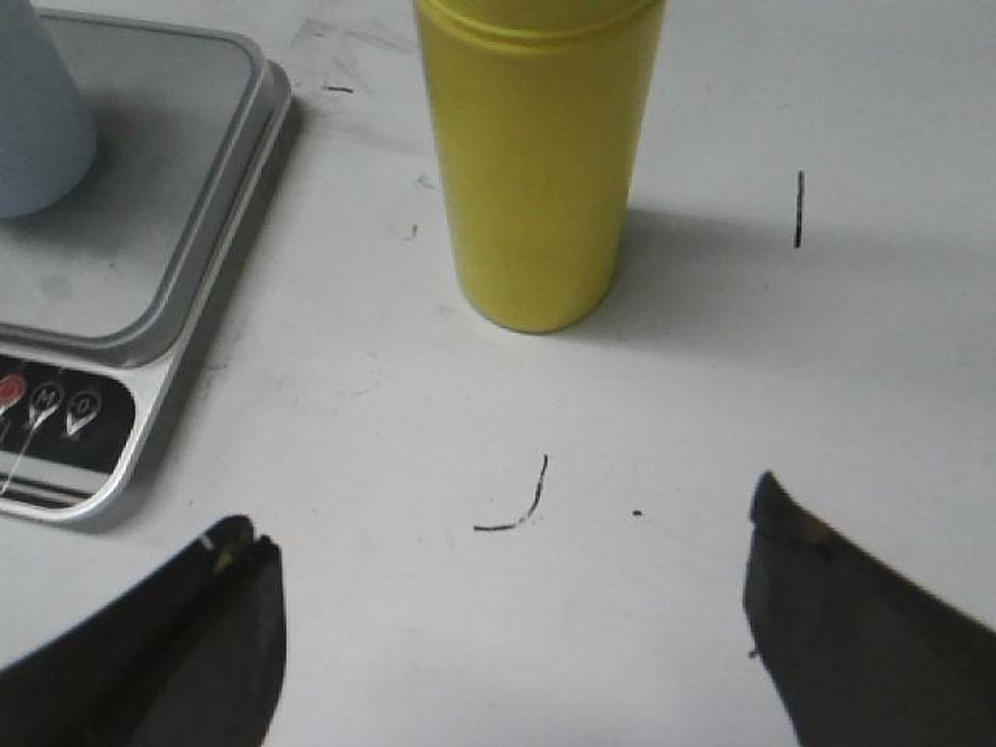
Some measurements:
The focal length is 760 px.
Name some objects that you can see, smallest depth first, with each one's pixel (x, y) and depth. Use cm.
yellow can: [537, 106], 18.5 cm
gray cup: [47, 131], 26.0 cm
silver kitchen scale: [105, 288], 27.0 cm

